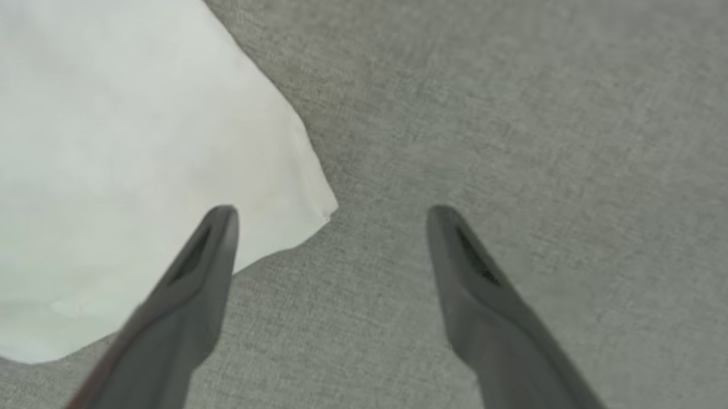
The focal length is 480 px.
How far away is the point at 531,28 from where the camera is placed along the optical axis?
0.496 ft

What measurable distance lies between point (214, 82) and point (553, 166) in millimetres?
114

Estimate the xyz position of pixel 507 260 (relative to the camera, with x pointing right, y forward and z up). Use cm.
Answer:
(5.0, 17.0, -1.9)

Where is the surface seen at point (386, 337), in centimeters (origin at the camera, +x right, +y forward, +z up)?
(0.8, 16.9, -4.7)

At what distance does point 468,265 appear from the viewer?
0.293 feet

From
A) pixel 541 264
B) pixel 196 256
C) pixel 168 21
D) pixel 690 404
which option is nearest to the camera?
pixel 196 256

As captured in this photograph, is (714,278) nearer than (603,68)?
No

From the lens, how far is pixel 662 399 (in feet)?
0.663

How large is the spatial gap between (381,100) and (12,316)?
0.137m

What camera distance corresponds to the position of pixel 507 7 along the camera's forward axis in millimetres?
148

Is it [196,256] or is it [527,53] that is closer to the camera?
[196,256]

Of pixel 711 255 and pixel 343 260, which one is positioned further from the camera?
pixel 711 255

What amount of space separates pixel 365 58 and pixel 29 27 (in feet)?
0.313

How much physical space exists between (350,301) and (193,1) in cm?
10.6

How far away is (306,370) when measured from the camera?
0.167 meters

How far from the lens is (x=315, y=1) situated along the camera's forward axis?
5.34 inches

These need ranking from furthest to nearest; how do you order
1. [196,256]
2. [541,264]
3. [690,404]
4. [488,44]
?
1. [690,404]
2. [541,264]
3. [488,44]
4. [196,256]

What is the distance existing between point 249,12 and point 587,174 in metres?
0.124

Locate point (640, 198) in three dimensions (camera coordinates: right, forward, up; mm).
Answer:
(98, 175, 2)

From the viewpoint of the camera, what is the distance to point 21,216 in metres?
0.132

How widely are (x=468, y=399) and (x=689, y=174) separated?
115 millimetres

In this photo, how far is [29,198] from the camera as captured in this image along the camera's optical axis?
0.431 ft

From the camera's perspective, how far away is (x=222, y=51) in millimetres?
132
